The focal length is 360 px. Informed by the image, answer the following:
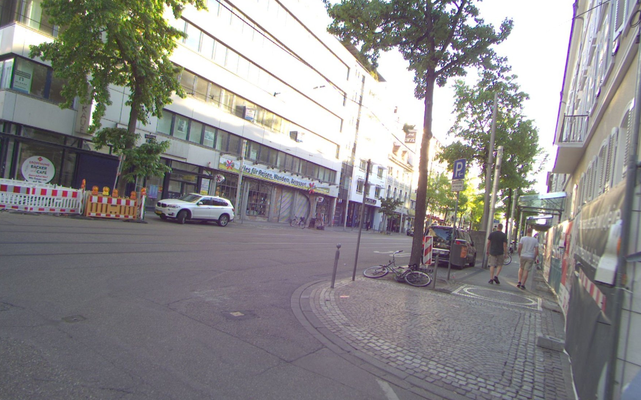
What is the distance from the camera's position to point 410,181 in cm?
6778

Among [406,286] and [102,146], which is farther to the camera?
[102,146]

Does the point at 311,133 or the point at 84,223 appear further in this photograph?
the point at 311,133

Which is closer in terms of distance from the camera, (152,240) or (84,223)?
(152,240)

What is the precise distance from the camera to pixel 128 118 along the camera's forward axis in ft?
71.7

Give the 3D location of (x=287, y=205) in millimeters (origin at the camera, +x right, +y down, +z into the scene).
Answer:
(-3856, 563, 41647)

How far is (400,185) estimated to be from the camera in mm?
63257

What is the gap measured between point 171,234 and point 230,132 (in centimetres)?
1639

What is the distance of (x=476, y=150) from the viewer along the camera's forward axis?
26073 mm

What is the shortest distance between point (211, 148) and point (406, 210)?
1859 inches

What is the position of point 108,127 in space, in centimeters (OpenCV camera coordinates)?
(-1216, -398, 2098)

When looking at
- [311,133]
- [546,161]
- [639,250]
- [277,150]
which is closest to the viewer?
[639,250]

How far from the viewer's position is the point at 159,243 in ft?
35.7

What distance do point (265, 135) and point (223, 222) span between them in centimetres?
1209

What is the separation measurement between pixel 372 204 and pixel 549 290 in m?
43.2

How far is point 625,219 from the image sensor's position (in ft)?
6.84

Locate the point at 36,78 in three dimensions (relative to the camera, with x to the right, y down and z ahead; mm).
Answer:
(-16247, -6695, 21063)

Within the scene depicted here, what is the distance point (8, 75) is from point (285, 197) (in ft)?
75.1

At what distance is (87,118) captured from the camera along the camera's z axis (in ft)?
64.7

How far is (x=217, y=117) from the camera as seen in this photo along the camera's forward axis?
27502 millimetres

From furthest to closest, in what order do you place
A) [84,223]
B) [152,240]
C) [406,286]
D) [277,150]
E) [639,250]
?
[277,150], [84,223], [152,240], [406,286], [639,250]

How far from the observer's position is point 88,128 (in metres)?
16.4

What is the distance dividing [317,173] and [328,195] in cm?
309
